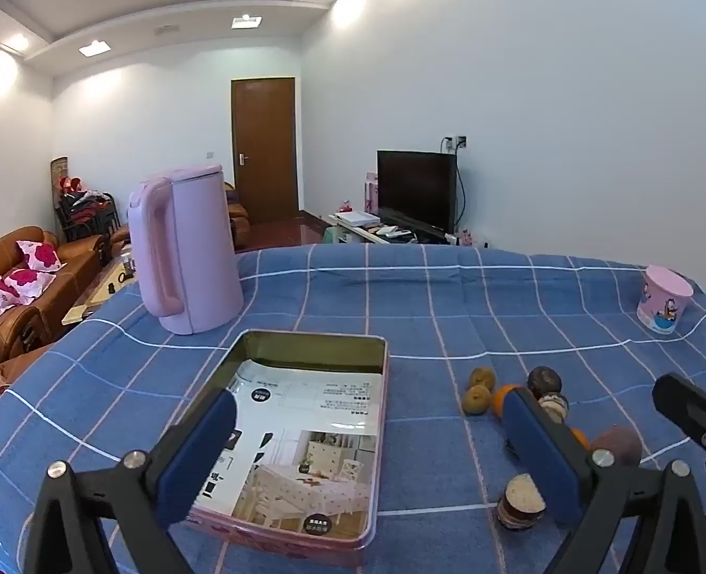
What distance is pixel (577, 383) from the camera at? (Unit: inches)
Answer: 10.9 inches
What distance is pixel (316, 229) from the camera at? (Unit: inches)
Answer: 152.9 inches
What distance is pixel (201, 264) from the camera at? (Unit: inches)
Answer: 15.0 inches
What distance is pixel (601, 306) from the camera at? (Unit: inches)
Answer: 16.6 inches
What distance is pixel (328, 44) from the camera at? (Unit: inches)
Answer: 111.4 inches
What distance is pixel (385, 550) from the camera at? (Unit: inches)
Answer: 6.0 inches
